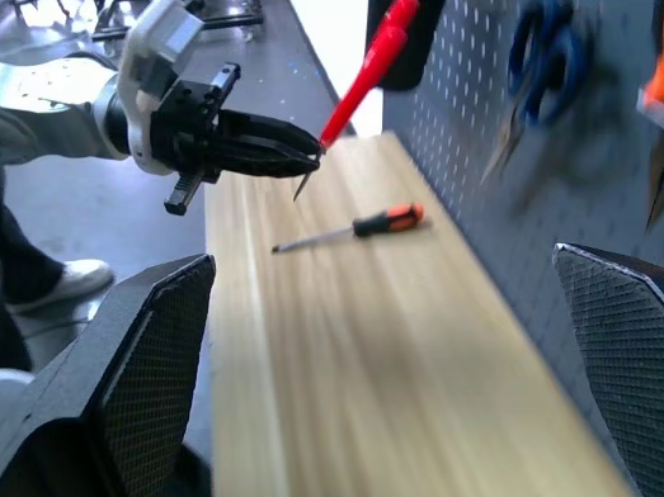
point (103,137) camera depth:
35.8 centimetres
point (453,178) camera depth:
60.7 centimetres
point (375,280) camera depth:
52.2 centimetres
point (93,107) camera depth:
34.5 centimetres
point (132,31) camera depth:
26.7 centimetres
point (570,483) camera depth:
35.3 centimetres
